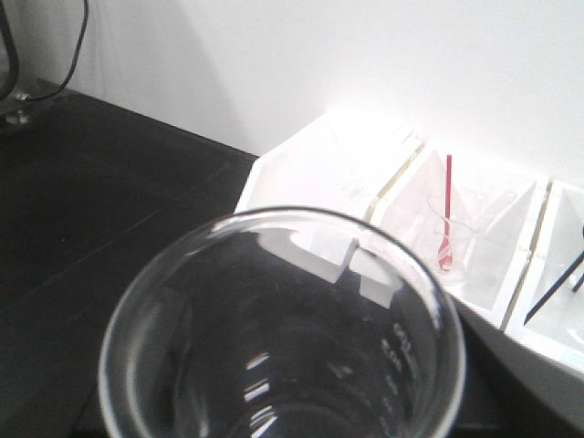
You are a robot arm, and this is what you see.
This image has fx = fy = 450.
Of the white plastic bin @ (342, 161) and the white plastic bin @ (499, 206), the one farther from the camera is the white plastic bin @ (342, 161).
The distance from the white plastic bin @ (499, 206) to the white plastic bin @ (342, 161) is 9.1in.
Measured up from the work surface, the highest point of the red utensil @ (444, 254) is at 3.8in.
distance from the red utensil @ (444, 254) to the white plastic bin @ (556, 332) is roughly 6.1in
